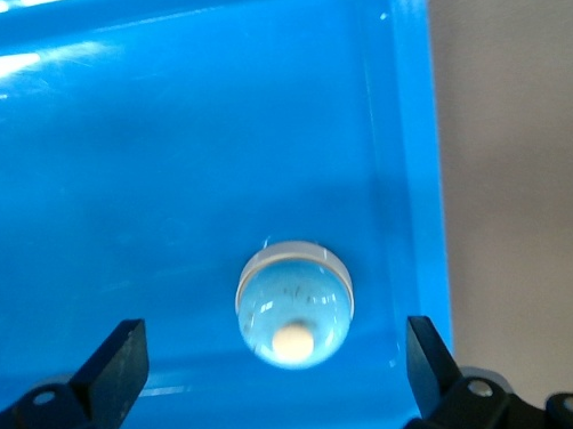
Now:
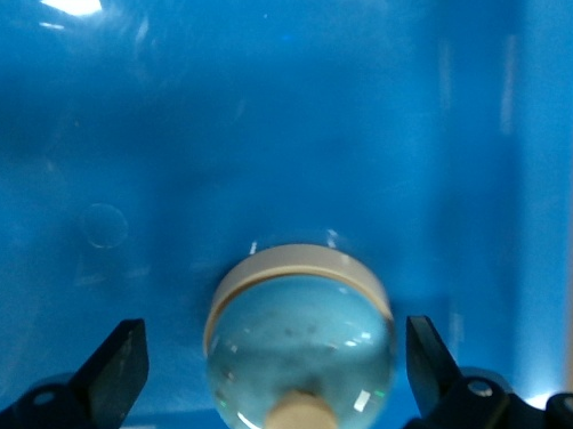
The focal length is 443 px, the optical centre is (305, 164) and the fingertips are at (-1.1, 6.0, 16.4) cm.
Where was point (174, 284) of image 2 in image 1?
[215, 268]
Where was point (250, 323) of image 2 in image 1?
[264, 288]
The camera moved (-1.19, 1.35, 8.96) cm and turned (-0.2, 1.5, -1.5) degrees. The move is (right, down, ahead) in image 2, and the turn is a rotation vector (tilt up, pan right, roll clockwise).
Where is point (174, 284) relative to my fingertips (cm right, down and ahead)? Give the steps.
In image 1: (215, 268)
Lens distortion: small
Without the rotation = (215, 268) rotated by (0.2, -1.5, 1.5) degrees = (200, 264)
Disparity in x = 200 - 174 = 26 px
Pixels from centre = 200 - 305 = -105 px
Depth = (focal length * move right - pixels from centre * move ahead) / disparity = (443 * (-1.19) - (-105) * 8.96) / 26 = (-527.17 - (-940.8)) / 26 = 413.63 / 26 = 15.9 cm
Right of the camera = (x - centre x) * depth / focal length = (174 - 305) * 15.9 / 443 = -4.7 cm
Down from the camera = (y - centre y) * depth / focal length = (284 - 164) * 15.9 / 443 = 4.3 cm
From the fingertips = (right, down, depth) - fingertips = (-4.7, 4.3, 15.9) - (-1.1, 6.0, 16.4) = (-3.6, -1.7, -0.5) cm
Is that point where the fingertips would close? maybe
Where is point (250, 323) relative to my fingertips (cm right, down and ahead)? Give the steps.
In image 1: (264, 288)
Lens distortion: small
Without the rotation = (264, 288) rotated by (0.2, -1.5, 1.5) degrees = (249, 285)
Disparity in y = 285 - 323 = -38 px
Pixels from centre = 285 - 164 = 121 px
Depth = (focal length * move down - pixels from centre * move ahead) / disparity = (443 * 1.35 - 121 * 8.96) / (-38) = (598.05 - 1084.16) / (-38) = -486.11 / (-38) = 12.8 cm
Right of the camera = (x - centre x) * depth / focal length = (250 - 305) * 12.8 / 443 = -1.6 cm
Down from the camera = (y - centre y) * depth / focal length = (323 - 164) * 12.8 / 443 = 4.6 cm
From the fingertips = (right, down, depth) - fingertips = (-1.6, 4.6, 12.8) - (-1.1, 6.0, 16.4) = (-0.5, -1.4, -3.6) cm
Is that point where the fingertips would close? no
